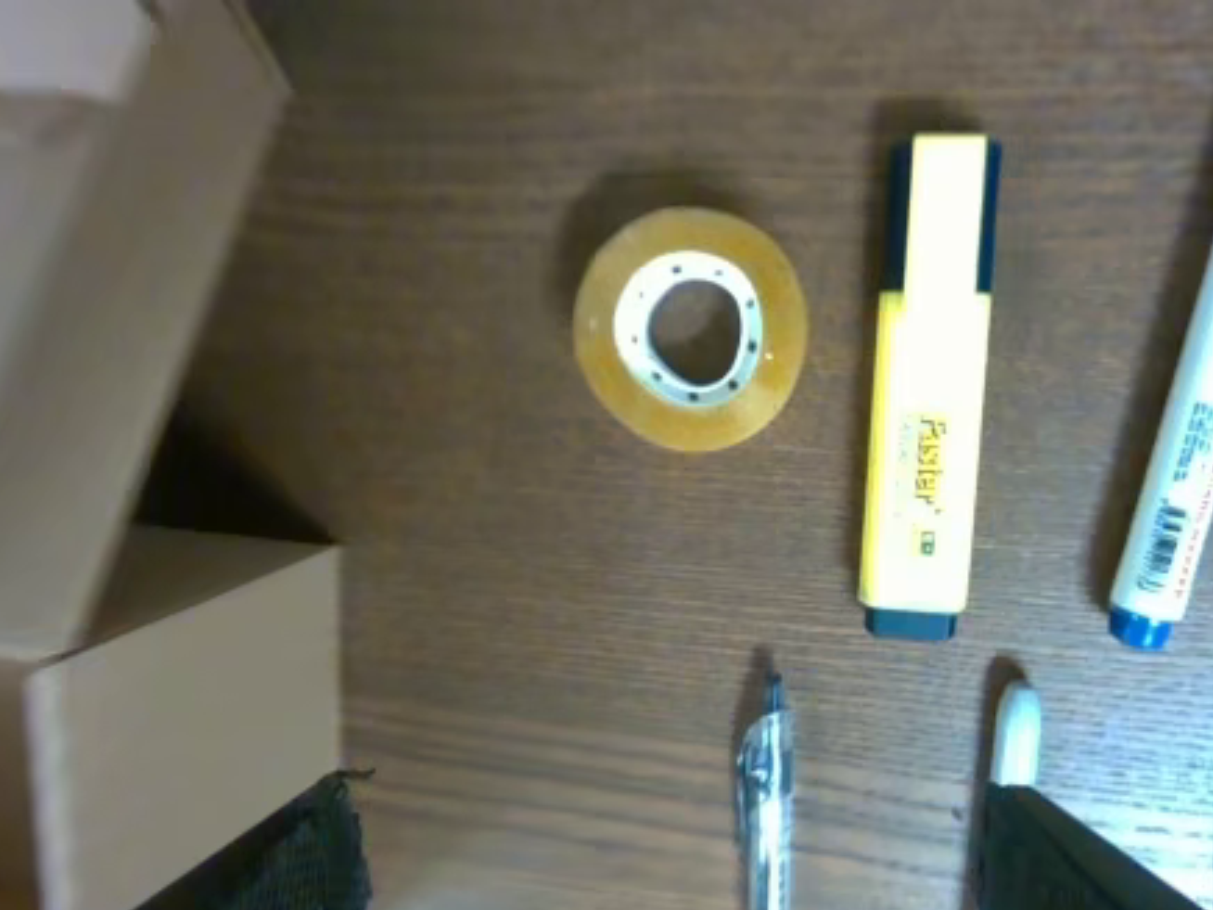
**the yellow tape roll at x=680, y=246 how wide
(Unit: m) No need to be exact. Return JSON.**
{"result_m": 0.05}

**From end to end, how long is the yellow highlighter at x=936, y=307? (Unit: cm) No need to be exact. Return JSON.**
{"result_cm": 12}

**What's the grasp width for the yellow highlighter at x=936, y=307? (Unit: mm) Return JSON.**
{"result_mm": 25}

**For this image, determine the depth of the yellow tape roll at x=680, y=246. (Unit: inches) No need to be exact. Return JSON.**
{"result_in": 8}

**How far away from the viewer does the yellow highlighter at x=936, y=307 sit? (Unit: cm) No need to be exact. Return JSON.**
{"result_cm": 20}

